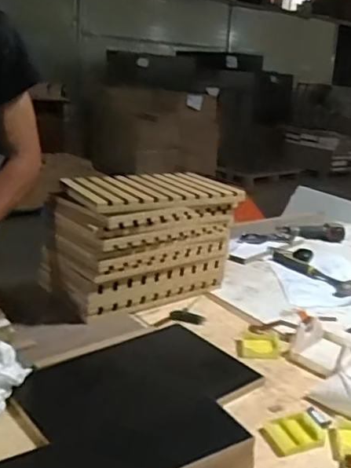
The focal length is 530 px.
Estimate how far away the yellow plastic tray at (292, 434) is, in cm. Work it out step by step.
Endpoints: (266, 442), (321, 426)
True size ≈ 7.9 cm
Size in the image = sqrt((321 - 266)^2 + (442 - 426)^2) = 57 px
Distance from the camera = focal length * true size / size in the image = 530 * 7.9 / 57 = 73.5 cm
